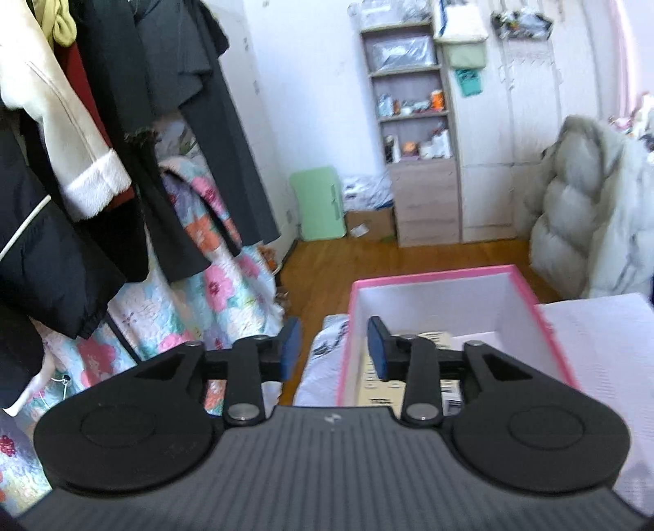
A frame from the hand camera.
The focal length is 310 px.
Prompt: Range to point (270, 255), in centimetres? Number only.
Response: 180.4

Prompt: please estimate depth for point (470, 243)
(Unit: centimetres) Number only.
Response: 200.8

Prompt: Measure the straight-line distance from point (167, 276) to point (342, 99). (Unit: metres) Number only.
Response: 1.784

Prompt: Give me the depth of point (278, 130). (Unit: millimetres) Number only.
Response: 2252

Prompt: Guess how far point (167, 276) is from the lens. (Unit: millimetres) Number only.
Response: 813

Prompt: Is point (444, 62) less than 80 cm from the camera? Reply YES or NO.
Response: NO

